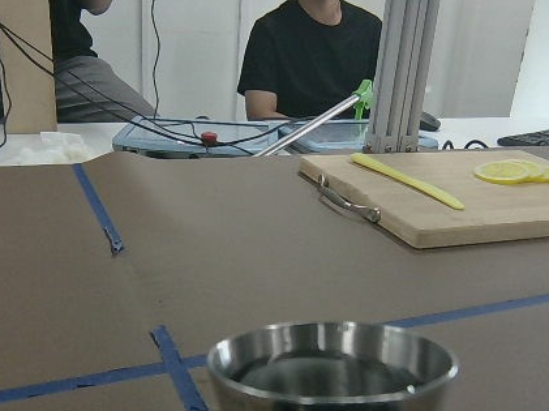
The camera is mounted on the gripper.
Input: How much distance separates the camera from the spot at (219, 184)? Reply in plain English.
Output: The distance between the camera and the spot at (219, 184) comes out to 62.8cm.
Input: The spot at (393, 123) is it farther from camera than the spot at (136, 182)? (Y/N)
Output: Y
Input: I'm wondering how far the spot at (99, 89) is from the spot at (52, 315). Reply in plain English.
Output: As the crow flies, the spot at (52, 315) to the spot at (99, 89) is 121.1cm.
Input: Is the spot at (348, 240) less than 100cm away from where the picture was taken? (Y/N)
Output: Y
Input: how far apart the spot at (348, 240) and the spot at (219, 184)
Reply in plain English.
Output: Straight-line distance, the spot at (348, 240) to the spot at (219, 184): 17.6cm.
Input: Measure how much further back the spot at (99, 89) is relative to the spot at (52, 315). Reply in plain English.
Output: Behind the spot at (52, 315), at a greater camera distance, sits the spot at (99, 89), by 112.6cm.
